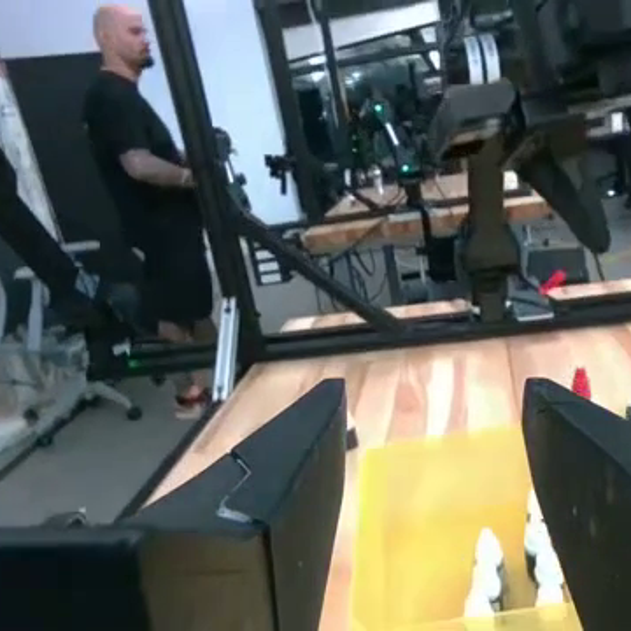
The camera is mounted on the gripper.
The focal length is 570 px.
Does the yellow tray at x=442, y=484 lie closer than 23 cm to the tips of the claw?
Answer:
No
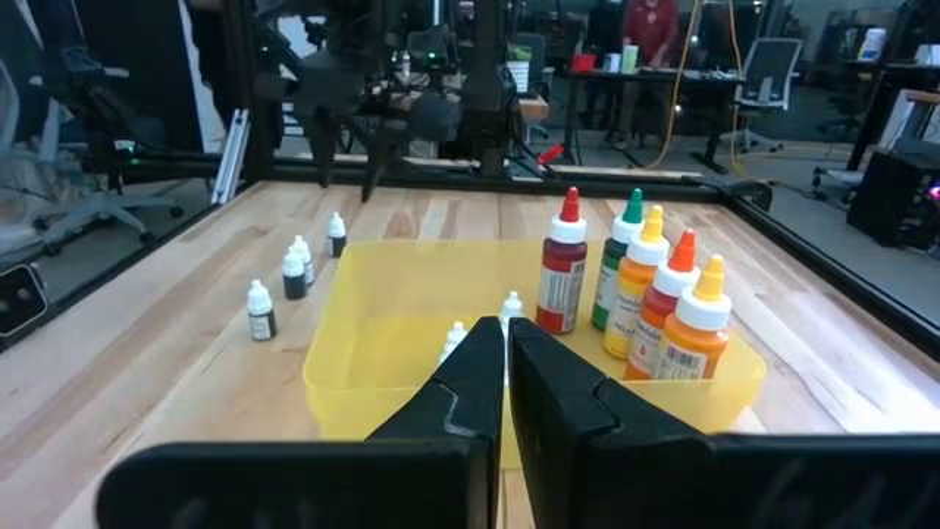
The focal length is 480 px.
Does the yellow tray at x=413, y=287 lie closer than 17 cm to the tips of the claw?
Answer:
No
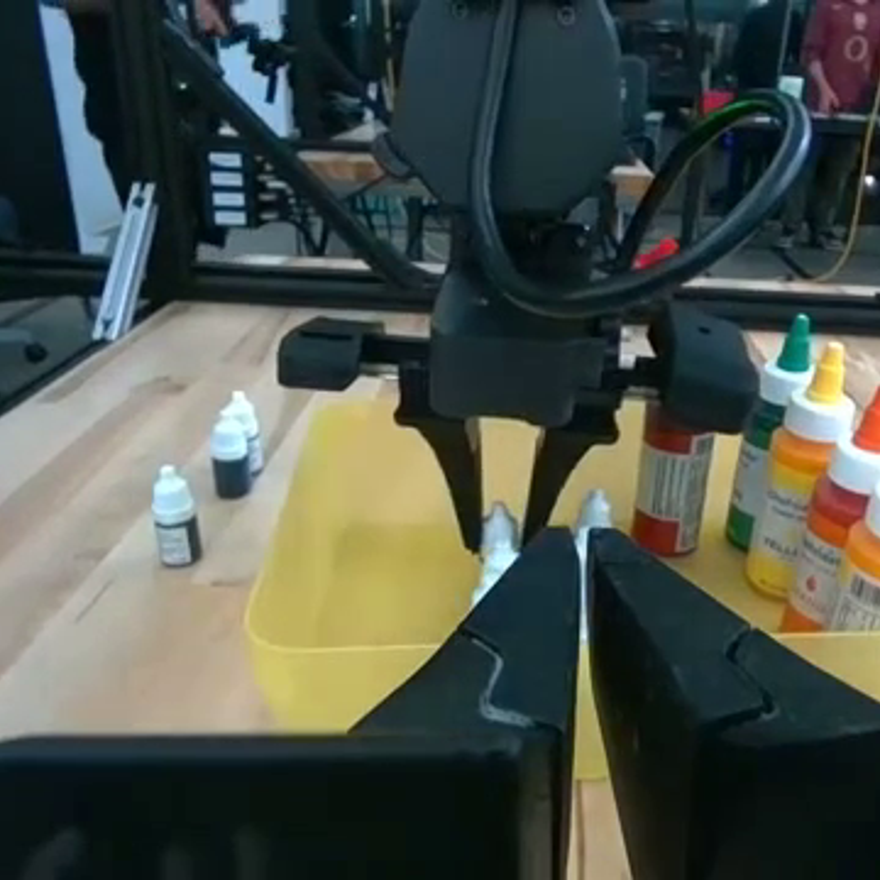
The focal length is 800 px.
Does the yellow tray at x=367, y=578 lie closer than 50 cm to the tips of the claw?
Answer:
Yes
